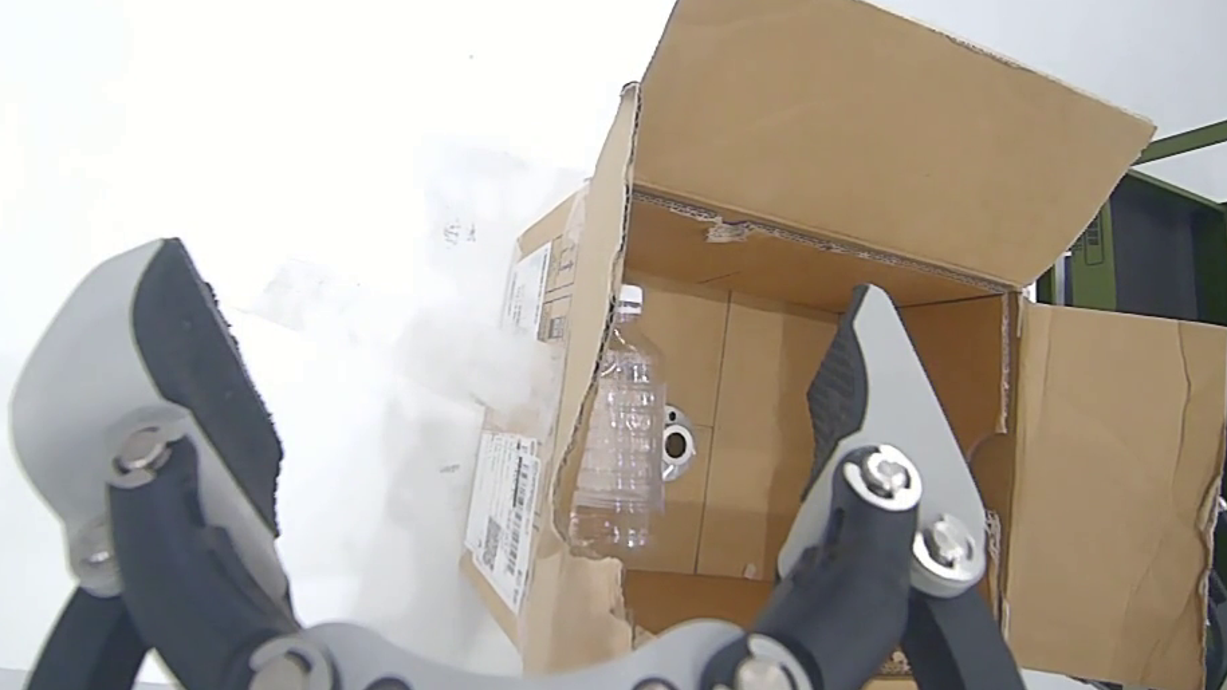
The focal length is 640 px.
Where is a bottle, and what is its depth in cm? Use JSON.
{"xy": [621, 476], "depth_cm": 41.8}
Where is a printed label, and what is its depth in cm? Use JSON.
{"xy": [507, 466], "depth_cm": 36.9}
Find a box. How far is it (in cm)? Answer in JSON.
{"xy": [799, 148], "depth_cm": 33.1}
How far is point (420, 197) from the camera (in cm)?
46.8
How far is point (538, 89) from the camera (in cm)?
50.9
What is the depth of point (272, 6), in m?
0.457
